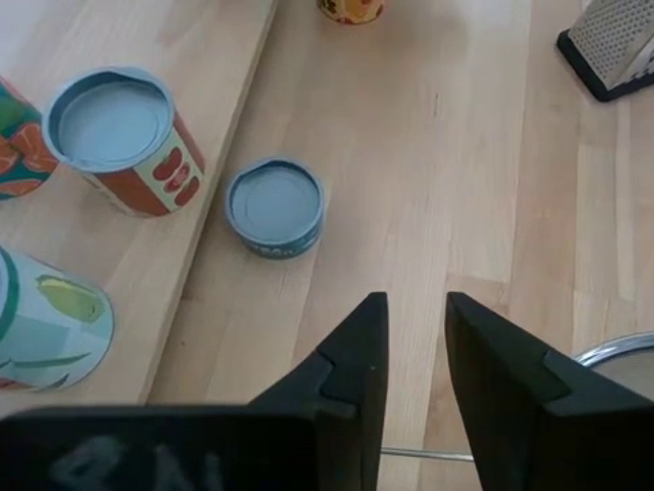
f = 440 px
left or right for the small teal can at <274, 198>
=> Left
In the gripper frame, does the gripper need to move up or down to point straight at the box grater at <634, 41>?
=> Up
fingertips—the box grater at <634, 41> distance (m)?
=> Around 0.34 meters
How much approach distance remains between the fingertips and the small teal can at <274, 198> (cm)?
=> Around 20 centimeters
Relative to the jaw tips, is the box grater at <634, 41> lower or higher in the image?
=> Higher
